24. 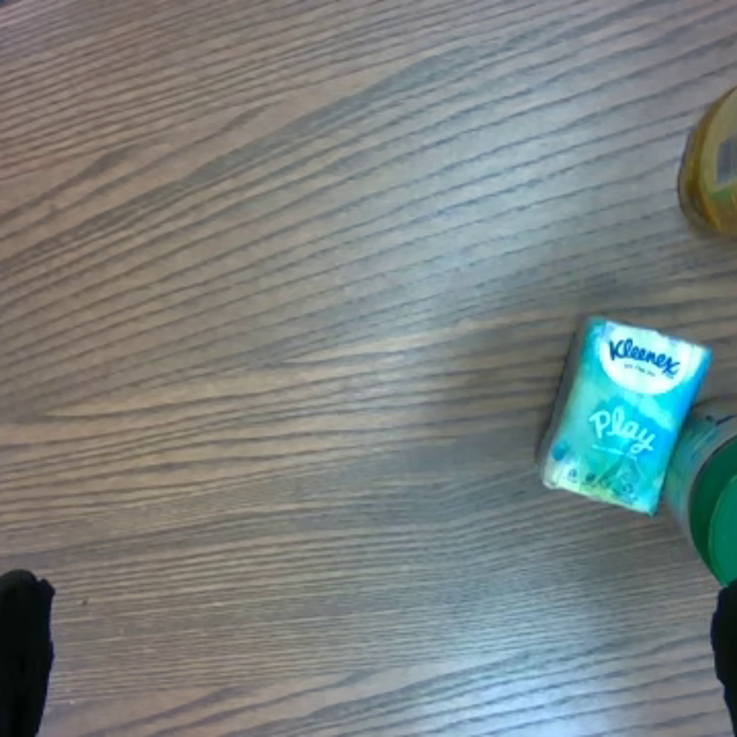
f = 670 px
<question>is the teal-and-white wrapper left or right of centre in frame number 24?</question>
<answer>Right</answer>
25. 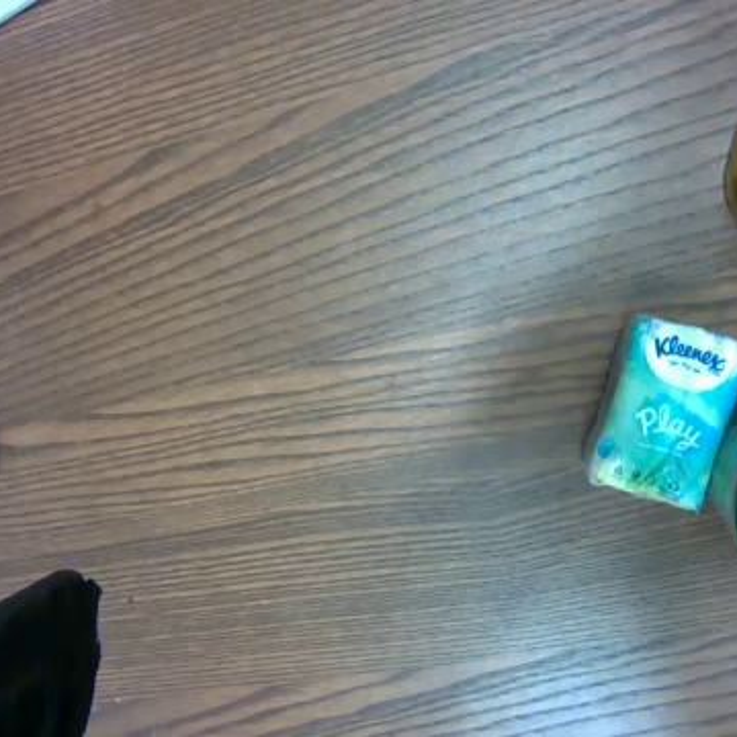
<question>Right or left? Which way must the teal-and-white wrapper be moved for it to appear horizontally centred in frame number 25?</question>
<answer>Left</answer>
